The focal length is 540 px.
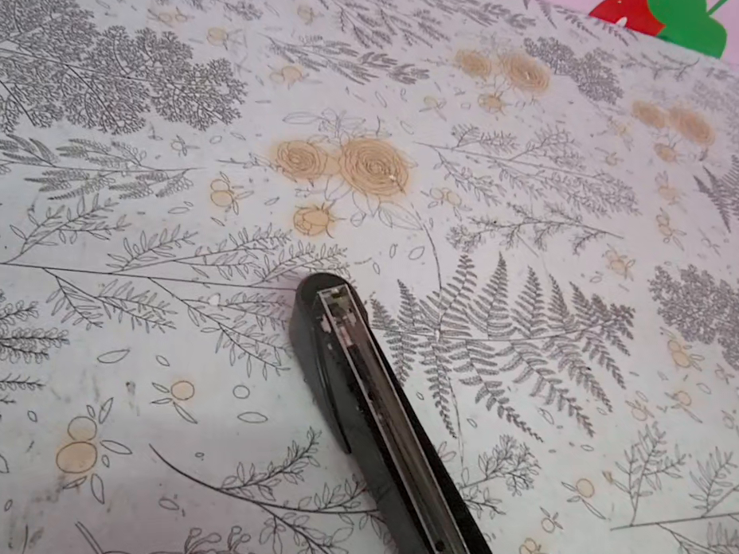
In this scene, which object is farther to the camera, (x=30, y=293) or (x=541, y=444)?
(x=541, y=444)

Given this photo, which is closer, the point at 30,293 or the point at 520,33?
the point at 30,293

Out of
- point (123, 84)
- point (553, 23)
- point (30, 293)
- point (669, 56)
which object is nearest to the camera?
point (30, 293)

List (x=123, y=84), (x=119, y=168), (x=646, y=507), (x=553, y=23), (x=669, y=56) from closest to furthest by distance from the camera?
1. (x=646, y=507)
2. (x=119, y=168)
3. (x=123, y=84)
4. (x=553, y=23)
5. (x=669, y=56)

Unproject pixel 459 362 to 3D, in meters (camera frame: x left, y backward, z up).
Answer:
(-0.042, -0.251, -0.039)

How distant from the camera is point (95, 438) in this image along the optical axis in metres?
0.186

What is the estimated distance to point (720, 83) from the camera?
506 millimetres

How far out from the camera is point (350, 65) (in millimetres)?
358

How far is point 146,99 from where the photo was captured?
289mm

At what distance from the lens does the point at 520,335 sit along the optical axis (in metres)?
0.271

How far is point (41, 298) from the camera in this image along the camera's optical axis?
210 millimetres

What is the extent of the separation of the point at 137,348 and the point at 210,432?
44 mm

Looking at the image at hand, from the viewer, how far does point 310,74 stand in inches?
13.47

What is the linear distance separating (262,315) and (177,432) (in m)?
0.061

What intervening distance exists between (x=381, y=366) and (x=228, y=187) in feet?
0.408

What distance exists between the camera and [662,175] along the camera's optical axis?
39.4 cm

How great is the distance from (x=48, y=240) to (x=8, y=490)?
0.100m

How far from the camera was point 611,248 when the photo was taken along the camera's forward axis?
0.332m

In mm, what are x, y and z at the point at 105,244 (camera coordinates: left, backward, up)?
(115, -233, 12)

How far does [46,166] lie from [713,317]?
1.201ft

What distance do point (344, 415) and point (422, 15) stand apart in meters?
0.317

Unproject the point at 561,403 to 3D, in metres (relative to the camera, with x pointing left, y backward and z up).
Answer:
(-0.092, -0.254, -0.059)

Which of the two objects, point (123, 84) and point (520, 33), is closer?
point (123, 84)
